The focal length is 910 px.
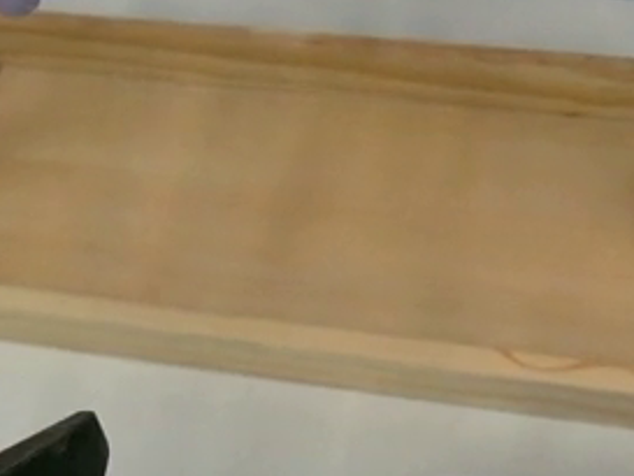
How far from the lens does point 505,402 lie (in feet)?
1.67

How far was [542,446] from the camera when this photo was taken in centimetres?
50.7

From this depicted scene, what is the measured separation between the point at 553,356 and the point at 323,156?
0.23 meters

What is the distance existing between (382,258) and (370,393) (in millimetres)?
92

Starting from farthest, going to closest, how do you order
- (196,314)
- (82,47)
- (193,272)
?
(82,47), (193,272), (196,314)

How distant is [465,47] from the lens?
0.61 m

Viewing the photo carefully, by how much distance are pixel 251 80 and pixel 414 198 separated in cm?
15.5

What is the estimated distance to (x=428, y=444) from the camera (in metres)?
0.52

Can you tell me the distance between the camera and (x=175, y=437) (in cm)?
54.6

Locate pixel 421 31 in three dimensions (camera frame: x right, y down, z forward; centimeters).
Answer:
(8.0, -15.5, 69.6)

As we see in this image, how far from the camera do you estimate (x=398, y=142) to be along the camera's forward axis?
2.078 feet

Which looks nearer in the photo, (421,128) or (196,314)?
(196,314)

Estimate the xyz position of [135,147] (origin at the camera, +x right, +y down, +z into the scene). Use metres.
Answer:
(-0.127, -0.063, 0.666)

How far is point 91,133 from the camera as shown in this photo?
2.225 feet

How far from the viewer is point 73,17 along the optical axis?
0.68 meters

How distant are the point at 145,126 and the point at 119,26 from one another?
0.234ft

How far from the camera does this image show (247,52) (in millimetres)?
651

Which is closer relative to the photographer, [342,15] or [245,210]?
[245,210]

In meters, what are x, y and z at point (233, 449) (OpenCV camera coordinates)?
(-0.049, 0.125, 0.537)

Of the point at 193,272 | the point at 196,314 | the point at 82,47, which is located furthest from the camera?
the point at 82,47

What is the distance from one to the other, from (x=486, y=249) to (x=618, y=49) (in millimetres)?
200

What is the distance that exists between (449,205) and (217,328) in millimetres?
178
